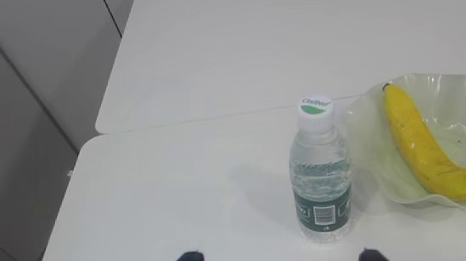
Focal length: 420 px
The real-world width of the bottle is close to 0.054 m.
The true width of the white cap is 0.026 m.
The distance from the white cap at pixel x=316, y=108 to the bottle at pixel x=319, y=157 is 0.049 m.
